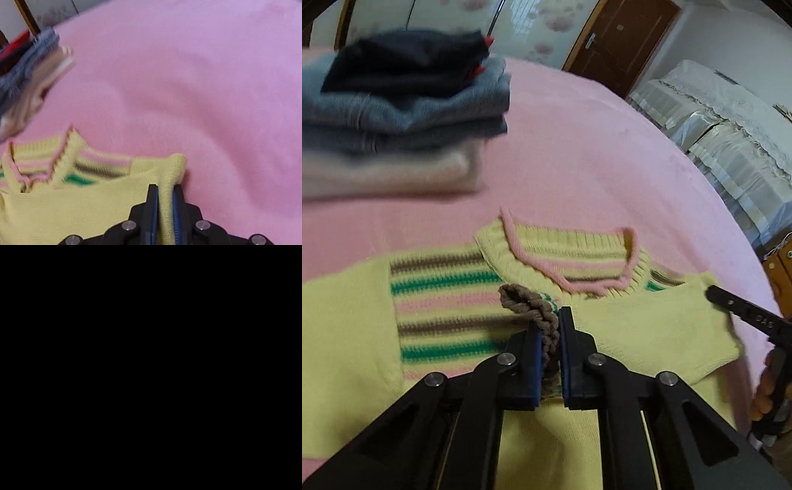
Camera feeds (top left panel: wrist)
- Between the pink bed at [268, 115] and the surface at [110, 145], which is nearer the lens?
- the pink bed at [268, 115]
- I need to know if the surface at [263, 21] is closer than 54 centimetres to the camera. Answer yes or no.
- yes
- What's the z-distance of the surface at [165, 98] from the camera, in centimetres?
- ~20.8 centimetres
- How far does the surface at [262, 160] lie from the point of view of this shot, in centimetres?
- ~12.5 centimetres
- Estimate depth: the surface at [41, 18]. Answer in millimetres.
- ~1778 millimetres
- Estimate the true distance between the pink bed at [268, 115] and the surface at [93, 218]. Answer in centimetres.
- ~18.0 centimetres
